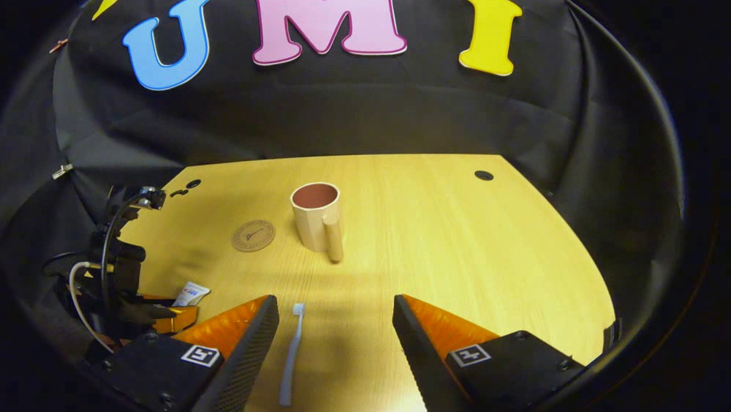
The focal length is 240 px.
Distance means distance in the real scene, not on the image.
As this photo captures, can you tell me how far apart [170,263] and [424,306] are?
0.455 meters

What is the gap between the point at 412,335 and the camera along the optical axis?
0.105 meters

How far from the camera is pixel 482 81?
1.535 feet

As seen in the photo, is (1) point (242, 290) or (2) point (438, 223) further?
(2) point (438, 223)

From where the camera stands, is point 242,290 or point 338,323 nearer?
point 338,323

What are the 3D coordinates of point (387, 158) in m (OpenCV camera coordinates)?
(0.062, -0.148, 0.641)

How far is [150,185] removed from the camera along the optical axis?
593mm

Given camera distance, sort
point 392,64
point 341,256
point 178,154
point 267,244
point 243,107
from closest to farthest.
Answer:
point 341,256, point 267,244, point 392,64, point 243,107, point 178,154

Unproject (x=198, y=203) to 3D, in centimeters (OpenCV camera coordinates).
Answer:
(-42.9, -0.3, 49.8)

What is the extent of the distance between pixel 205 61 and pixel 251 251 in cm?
52.4

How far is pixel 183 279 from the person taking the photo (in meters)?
0.300

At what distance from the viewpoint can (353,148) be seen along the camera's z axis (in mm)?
630

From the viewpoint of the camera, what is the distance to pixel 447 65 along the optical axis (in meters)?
0.444

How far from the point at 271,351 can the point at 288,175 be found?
483mm

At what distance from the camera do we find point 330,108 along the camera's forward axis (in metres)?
0.527

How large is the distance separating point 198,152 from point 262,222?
43.3 cm

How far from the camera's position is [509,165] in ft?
1.940

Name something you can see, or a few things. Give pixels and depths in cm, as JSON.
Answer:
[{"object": "cup", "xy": [317, 217], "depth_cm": 32.4}, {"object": "toothpaste", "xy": [191, 293], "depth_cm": 27.5}, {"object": "toothbrush", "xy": [289, 364], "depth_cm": 20.4}, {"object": "black cloth wall", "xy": [334, 115], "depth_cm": 54.3}, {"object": "desktop", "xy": [451, 254], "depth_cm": 35.2}]
